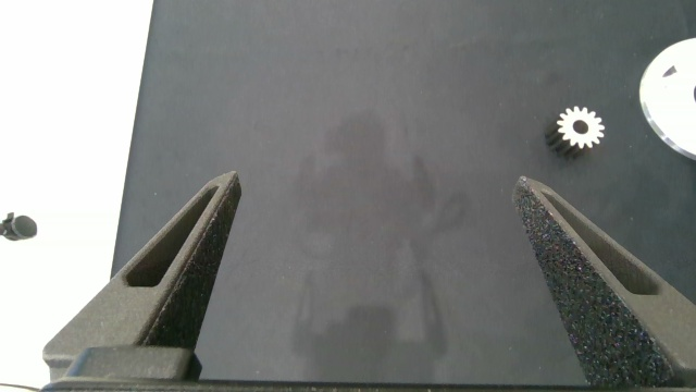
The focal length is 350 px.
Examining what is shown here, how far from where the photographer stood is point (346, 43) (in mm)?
395

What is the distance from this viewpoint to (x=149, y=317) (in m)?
0.07

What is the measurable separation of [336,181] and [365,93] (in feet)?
0.34

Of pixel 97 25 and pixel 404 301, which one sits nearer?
pixel 404 301

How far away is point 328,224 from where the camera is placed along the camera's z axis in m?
0.34

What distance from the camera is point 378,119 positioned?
0.37 metres

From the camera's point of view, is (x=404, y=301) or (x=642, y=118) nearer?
(x=404, y=301)

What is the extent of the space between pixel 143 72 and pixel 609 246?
454 mm

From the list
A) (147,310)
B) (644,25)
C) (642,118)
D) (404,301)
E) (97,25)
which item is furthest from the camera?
(97,25)

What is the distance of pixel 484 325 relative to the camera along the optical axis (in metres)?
0.31

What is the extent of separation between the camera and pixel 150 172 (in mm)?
364

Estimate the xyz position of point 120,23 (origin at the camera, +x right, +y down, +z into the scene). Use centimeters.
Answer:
(-27.0, -20.4, 41.5)

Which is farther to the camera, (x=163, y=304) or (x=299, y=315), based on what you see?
(x=299, y=315)

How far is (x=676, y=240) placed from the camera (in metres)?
0.32

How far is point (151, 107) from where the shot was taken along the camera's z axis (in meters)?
0.38

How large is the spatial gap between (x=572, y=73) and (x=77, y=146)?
0.54 meters

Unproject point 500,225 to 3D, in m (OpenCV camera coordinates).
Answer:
(0.146, 0.029, 0.335)

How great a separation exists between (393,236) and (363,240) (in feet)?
0.09

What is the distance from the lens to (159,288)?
0.247 ft

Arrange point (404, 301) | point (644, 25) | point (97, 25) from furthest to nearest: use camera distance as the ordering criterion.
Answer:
point (97, 25) → point (644, 25) → point (404, 301)

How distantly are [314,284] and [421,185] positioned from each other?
14.0cm

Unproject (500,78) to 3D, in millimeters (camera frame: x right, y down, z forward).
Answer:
(163, -124, 374)

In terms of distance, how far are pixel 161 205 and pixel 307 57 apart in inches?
8.68
